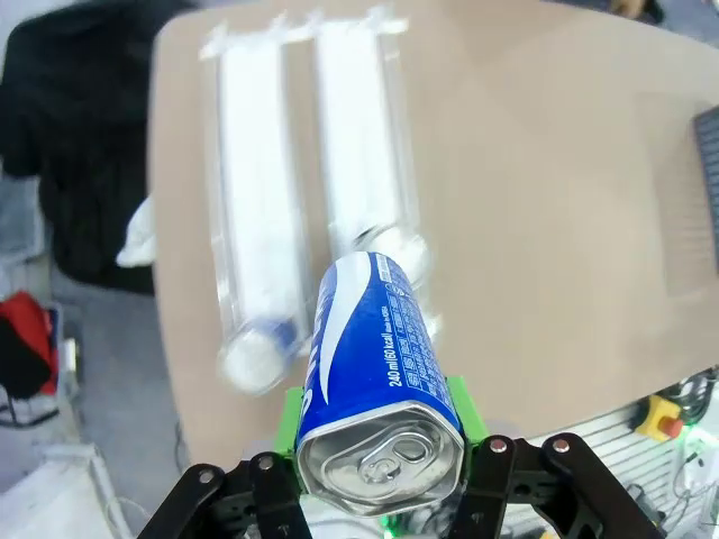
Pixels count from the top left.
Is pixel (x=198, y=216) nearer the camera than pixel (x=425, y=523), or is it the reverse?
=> pixel (x=198, y=216)
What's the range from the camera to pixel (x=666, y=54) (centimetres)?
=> 46.8 cm
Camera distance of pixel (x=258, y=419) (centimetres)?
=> 44.3 cm
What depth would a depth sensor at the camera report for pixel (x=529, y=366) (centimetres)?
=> 47.0 cm
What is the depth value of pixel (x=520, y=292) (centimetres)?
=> 46.3 cm
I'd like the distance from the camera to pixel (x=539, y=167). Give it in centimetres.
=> 45.7 cm
